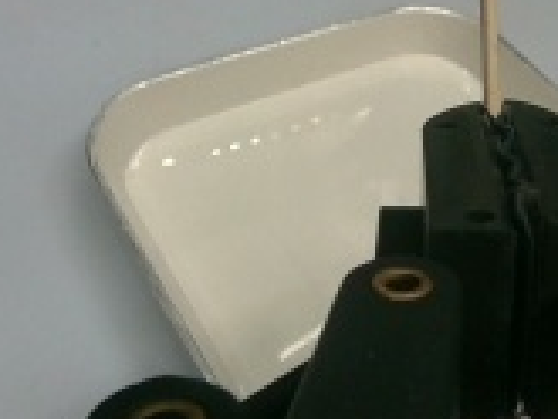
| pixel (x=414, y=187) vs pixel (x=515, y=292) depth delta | 6.3 inches |
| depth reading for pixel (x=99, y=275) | 8.5 inches |
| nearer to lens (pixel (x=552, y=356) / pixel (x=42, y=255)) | pixel (x=552, y=356) |
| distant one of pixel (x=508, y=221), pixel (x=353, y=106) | pixel (x=353, y=106) |
